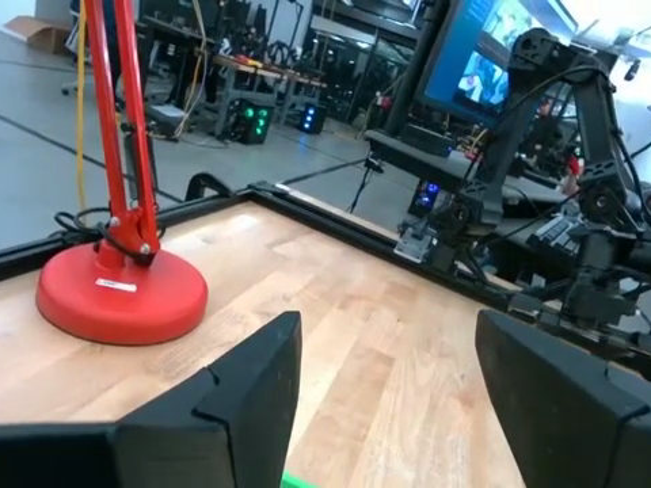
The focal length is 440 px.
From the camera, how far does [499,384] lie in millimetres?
91

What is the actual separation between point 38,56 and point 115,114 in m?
6.23

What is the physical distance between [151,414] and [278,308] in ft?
1.48

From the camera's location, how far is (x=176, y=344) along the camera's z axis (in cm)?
39.6

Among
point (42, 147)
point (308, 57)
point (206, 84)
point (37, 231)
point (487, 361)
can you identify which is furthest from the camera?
point (308, 57)

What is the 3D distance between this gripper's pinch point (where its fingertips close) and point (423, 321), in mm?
503

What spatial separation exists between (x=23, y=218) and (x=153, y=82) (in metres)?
3.08

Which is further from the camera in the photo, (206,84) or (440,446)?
(206,84)

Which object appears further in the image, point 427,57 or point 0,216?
point 0,216

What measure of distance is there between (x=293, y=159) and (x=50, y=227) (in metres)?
3.22

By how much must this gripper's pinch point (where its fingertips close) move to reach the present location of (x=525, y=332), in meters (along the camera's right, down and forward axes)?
(0.025, -0.002, -0.022)

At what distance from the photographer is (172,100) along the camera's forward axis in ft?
15.57

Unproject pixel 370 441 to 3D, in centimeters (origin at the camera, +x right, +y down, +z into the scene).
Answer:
(3.8, 16.4, 36.2)

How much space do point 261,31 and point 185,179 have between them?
267.3 cm

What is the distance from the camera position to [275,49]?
17.628ft

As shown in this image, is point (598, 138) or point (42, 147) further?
point (42, 147)

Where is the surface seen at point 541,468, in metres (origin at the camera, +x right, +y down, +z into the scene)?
(0.039, 0.040, 0.076)

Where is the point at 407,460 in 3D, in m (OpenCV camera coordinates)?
(0.067, 0.177, 0.353)

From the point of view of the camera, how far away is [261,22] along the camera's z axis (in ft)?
16.80

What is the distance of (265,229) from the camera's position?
706 mm

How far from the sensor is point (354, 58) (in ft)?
18.75

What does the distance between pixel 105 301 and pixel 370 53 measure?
584.4 centimetres

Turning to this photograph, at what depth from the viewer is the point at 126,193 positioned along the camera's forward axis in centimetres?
40.2

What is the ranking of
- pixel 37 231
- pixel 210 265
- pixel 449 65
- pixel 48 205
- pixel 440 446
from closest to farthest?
pixel 440 446 < pixel 210 265 < pixel 449 65 < pixel 37 231 < pixel 48 205

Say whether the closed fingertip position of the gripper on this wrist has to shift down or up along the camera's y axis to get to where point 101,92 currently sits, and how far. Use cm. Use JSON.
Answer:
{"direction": "up", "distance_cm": 14.8}

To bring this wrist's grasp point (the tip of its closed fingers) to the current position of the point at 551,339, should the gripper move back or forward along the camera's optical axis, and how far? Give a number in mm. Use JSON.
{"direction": "back", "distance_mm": 25}

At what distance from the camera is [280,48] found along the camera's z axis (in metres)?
5.42
